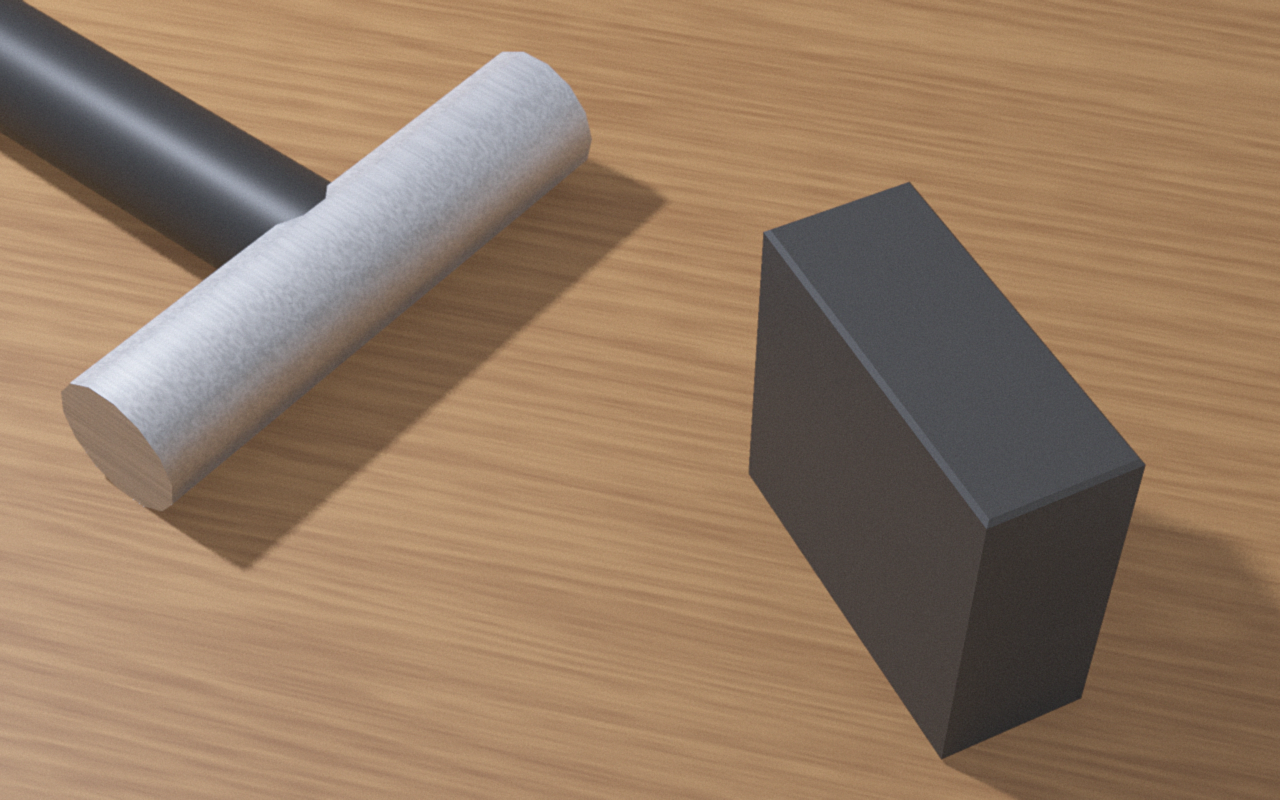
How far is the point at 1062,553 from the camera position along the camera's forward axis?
0.311m

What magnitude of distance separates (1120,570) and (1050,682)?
3.6 cm

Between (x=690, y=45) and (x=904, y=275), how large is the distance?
144 mm

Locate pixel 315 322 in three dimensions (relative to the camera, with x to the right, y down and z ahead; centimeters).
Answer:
(-5.6, -1.3, 37.5)

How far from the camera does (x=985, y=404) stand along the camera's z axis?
310mm

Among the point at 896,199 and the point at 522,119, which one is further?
the point at 522,119

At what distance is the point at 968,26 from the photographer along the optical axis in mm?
461

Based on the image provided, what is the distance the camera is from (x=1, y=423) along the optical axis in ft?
1.270

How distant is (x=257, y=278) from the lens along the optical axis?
37.4cm

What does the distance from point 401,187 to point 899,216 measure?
0.100m

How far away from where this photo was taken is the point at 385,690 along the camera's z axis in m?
0.350

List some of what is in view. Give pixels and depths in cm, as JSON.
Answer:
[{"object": "box", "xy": [935, 466], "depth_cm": 30.5}]

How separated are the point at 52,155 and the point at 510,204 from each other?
89mm

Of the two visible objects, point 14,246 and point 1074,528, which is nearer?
point 1074,528

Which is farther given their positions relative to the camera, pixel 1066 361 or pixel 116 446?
pixel 1066 361

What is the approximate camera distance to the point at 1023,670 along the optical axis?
33.1cm

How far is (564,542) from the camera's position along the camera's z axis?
370 millimetres

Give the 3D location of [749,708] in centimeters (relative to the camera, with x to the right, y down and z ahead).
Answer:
(1.8, 4.9, 34.7)
